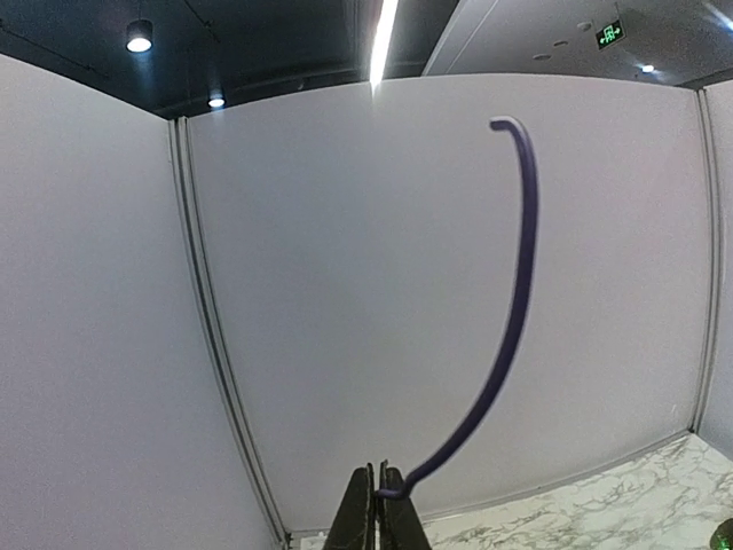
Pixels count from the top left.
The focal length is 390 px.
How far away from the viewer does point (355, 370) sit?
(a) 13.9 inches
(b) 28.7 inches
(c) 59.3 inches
(b)

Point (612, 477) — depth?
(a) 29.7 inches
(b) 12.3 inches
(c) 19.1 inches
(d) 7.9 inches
(a)

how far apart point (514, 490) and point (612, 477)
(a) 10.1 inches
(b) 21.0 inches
(a)

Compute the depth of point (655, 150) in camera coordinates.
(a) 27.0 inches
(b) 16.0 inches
(a)

